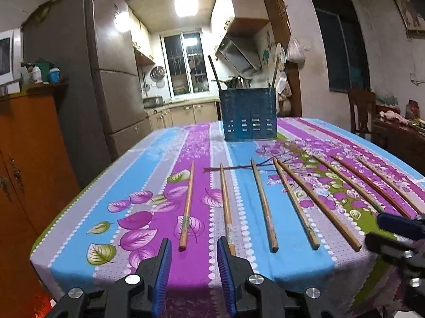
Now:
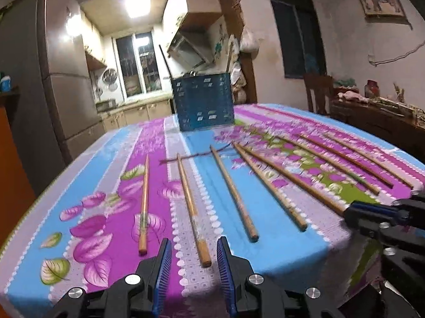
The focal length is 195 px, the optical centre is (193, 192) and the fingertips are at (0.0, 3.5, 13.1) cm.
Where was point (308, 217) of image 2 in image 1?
[324, 238]
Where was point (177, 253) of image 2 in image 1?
[210, 253]
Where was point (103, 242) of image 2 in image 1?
[148, 235]
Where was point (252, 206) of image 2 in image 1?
[277, 221]
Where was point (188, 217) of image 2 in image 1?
[224, 224]
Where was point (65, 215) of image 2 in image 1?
[113, 207]
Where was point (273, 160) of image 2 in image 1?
[305, 180]
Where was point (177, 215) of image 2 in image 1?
[215, 221]
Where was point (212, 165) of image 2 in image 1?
[250, 179]
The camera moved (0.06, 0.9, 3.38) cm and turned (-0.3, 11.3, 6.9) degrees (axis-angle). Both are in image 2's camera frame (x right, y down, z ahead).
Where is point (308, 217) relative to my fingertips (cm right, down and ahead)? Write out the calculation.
Match in image 1: (324, 238)
Lens distortion: too large to triangulate
Depth ≈ 15.3 cm
Right of the camera ≈ 10.5 cm
Down from the camera ≈ 2.3 cm
Offset = (right, down, depth) - fingertips = (10.5, 2.3, 15.3) - (0.0, 3.5, 13.1) = (10.5, -1.2, 2.2) cm
Between the fingers? no
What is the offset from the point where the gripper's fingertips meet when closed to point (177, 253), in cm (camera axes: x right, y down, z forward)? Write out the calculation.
Match in image 1: (210, 253)
Lens distortion: small
With the camera's turn undone = (210, 253) rotated by (0.3, -11.3, -6.9) degrees = (179, 252)
Shift in x = 179 - 177 = 2 px, too small to triangulate
Depth ≈ 14.7 cm
Right of the camera ≈ -1.2 cm
Down from the camera ≈ 4.9 cm
Offset = (right, down, depth) - fingertips = (-1.2, 4.9, 14.7) - (0.0, 3.5, 13.1) = (-1.2, 1.4, 1.6) cm
Between the fingers? maybe
